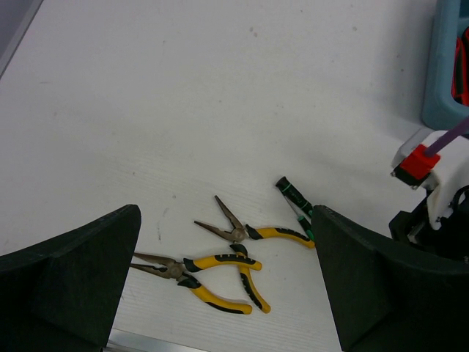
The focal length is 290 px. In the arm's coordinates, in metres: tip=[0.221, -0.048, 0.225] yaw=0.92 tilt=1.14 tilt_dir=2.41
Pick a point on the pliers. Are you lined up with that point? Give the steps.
Pliers: at (173, 269)
Going straight down, the gripper lands at: (202, 235)
Gap right in the picture ≈ -0.034 m
Gap up in the picture ≈ -0.041 m
Picture right, in the arm's axes = (cos(yaw), sin(yaw)) = (cos(0.92), sin(0.92)) = (0.606, 0.796)
Picture up, in the arm's axes = (-sin(yaw), cos(yaw)) = (-0.796, 0.606)
Move = gap right × picture right + gap up × picture up = -0.034 × (0.606, 0.796) + (-0.041) × (-0.796, 0.606) = (0.012, -0.052) m
Goal = tip + move = (0.221, -0.048) + (0.012, -0.052) = (0.233, -0.100) m
Distance to move = √(0.012² + (-0.052)²) = 0.053 m
Lined up (within 0.02 m)? 0.053 ≥ 0.02, so no
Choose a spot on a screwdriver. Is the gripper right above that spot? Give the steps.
Screwdriver: at (303, 221)
Going straight down, the gripper lands at: (202, 235)
Gap right in the picture ≈ 0.137 m
Gap up in the picture ≈ 0.019 m
Picture right, in the arm's axes = (cos(yaw), sin(yaw)) = (cos(0.92), sin(0.92)) = (0.606, 0.796)
Picture up, in the arm's axes = (-sin(yaw), cos(yaw)) = (-0.796, 0.606)
Move = gap right × picture right + gap up × picture up = 0.137 × (0.606, 0.796) + 0.019 × (-0.796, 0.606) = (0.068, 0.121) m
Goal = tip + move = (0.221, -0.048) + (0.068, 0.121) = (0.289, 0.073) m
Distance to move = √(0.068² + 0.121²) = 0.139 m
Lined up (within 0.02 m)? 0.139 ≥ 0.02, so no
